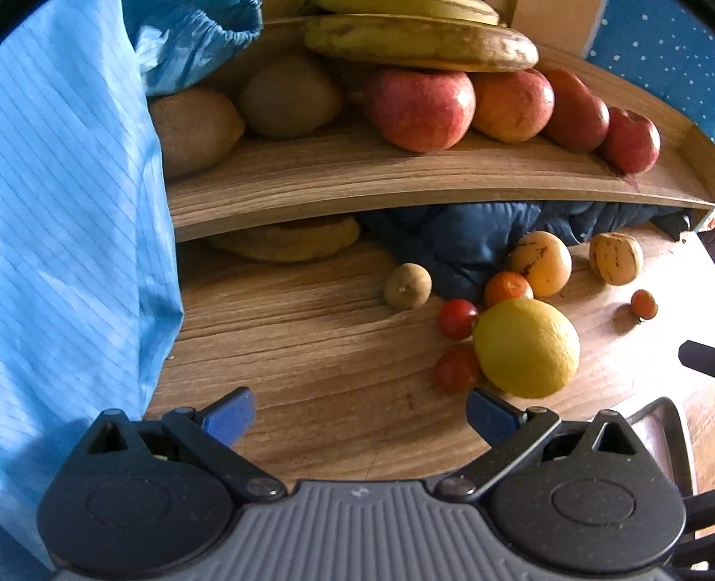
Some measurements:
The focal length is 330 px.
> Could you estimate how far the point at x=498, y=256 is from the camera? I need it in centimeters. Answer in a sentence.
The distance between the lens and the point at x=498, y=256 is 21.1 cm.
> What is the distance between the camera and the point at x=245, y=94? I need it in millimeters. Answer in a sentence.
The point at x=245, y=94 lies at roughly 149 mm from the camera.
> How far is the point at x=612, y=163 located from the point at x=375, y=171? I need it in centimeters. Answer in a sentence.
The distance of the point at x=612, y=163 from the point at x=375, y=171 is about 22.7 cm.
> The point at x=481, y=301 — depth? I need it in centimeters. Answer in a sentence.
The camera sees the point at x=481, y=301 at a depth of 21.2 cm.
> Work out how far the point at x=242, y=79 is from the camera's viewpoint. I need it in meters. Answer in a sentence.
From the viewpoint of this photo, the point at x=242, y=79 is 0.146 m away.
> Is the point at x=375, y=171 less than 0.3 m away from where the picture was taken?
yes
